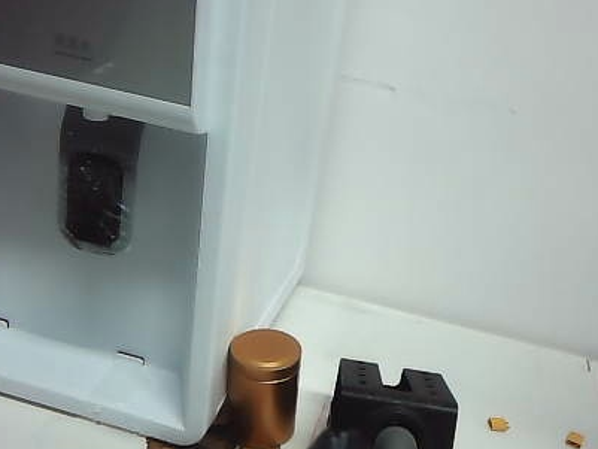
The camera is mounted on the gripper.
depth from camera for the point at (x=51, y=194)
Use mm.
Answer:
The depth is 424 mm.
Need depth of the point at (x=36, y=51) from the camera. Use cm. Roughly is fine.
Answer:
Somewhere near 33 cm.
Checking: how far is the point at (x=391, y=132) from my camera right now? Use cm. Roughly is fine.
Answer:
Looks like 58 cm.
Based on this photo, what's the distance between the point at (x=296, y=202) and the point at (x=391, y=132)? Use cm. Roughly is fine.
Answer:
Roughly 11 cm.
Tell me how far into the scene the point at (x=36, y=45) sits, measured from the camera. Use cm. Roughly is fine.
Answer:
Maybe 33 cm.
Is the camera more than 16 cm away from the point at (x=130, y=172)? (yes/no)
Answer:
yes
